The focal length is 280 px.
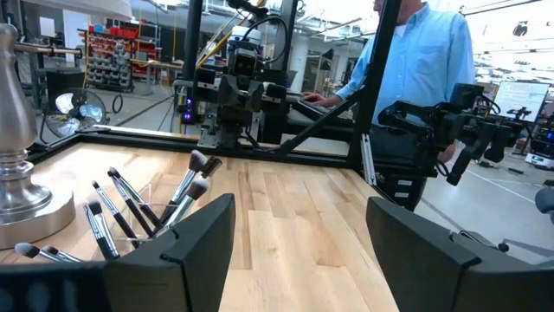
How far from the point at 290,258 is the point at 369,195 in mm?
299

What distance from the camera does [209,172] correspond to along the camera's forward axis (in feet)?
1.122

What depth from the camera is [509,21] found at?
13.184 ft

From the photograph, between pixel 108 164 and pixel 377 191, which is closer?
pixel 108 164

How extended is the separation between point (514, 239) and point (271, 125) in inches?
89.92

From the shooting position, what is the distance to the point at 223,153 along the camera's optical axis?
27.98 inches

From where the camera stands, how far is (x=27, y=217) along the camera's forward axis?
1.076 feet

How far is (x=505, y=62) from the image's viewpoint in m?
4.110

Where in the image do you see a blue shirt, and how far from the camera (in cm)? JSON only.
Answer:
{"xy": [425, 60], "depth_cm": 91.5}

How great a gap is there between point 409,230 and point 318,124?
716 millimetres

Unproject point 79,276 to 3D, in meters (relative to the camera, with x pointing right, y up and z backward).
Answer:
(-0.026, -0.015, -0.035)

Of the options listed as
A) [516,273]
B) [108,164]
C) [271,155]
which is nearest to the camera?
[516,273]

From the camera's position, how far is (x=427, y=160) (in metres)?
0.847

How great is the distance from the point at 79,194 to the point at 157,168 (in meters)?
0.150

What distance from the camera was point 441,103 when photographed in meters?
0.790

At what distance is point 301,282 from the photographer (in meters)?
0.335

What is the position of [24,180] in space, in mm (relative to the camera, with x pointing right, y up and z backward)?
(-318, -27, -346)

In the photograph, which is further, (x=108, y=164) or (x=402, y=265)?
(x=108, y=164)
